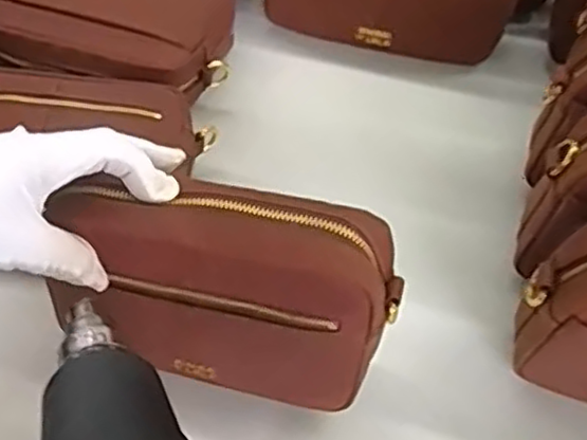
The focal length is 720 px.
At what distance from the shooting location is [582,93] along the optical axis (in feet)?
1.56

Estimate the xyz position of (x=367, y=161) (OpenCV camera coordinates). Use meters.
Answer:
(0.052, -0.042, 0.562)

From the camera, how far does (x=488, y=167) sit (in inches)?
21.82

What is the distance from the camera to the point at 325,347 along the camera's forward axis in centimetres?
38.2

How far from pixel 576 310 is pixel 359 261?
4.61 inches

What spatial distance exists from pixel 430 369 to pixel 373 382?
0.123ft

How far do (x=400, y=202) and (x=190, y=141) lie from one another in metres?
0.16

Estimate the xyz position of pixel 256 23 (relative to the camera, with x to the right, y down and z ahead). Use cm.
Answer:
(-3.5, -16.8, 64.5)

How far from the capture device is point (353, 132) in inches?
22.69

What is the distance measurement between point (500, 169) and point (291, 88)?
6.77 inches

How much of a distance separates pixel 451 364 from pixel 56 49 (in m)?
0.36

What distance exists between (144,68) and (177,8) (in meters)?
0.06

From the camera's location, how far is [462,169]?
0.56 meters

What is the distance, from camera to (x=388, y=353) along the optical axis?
463mm

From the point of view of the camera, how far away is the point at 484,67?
61.4cm

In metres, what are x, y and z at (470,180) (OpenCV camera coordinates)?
(0.122, -0.026, 0.549)

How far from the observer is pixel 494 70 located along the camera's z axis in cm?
61.5

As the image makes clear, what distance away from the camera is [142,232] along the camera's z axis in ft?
1.20
